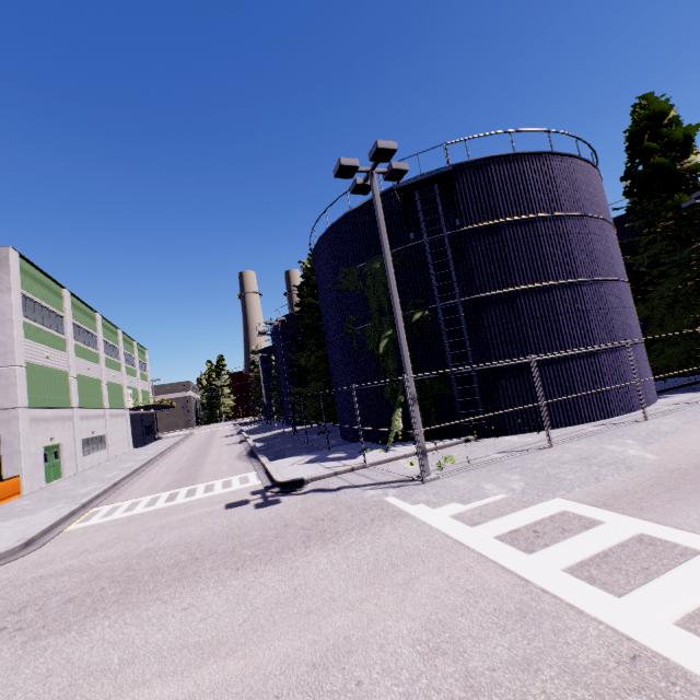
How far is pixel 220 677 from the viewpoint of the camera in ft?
13.7

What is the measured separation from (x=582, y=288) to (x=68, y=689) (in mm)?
19003

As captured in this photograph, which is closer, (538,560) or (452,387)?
(538,560)

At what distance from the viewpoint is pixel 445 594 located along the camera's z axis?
504cm

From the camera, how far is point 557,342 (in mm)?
14867

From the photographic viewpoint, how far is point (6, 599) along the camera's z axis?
7234 mm

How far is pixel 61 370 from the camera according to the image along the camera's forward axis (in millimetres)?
27141

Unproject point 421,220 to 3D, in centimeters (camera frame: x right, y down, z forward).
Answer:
(325, -587, 1586)

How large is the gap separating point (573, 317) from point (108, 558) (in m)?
18.1

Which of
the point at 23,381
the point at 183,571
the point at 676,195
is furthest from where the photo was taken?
the point at 23,381

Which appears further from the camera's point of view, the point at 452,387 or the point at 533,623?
the point at 452,387

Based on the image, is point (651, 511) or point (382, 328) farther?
point (382, 328)

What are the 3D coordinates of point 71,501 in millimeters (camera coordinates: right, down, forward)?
(-14067, 7655, 17688)

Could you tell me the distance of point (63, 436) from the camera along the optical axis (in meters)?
26.1

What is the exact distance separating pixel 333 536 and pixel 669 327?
23.7 metres

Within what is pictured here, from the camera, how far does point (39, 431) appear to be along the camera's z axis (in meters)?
22.9

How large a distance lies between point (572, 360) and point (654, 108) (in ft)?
61.9

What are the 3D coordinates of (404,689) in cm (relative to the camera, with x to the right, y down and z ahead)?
(56, 349, 360)

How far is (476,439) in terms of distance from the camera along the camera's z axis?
48.8 feet

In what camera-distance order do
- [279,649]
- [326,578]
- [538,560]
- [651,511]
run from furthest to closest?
1. [651,511]
2. [326,578]
3. [538,560]
4. [279,649]

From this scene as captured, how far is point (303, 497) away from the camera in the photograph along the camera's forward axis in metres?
11.1

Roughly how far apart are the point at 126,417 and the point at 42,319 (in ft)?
68.8

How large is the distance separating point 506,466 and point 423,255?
9809mm
